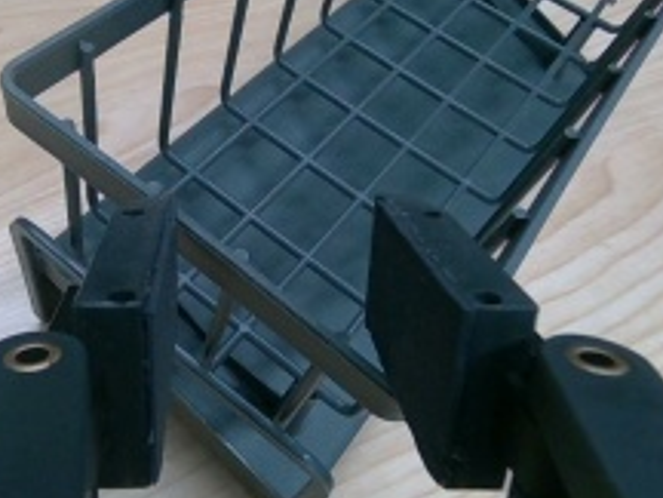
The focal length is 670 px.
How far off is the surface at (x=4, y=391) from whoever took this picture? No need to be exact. The camera is 6 cm from the surface at (x=4, y=391).
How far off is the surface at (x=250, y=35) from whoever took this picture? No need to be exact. The camera is 28 cm from the surface at (x=250, y=35).
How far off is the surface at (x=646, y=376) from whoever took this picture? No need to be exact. The camera is 7 cm from the surface at (x=646, y=376).
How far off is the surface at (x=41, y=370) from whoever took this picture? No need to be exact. The camera is 6 cm from the surface at (x=41, y=370).
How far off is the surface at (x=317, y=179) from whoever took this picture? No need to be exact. The camera is 23 cm from the surface at (x=317, y=179).
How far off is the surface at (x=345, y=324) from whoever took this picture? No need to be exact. The camera is 21 cm from the surface at (x=345, y=324).
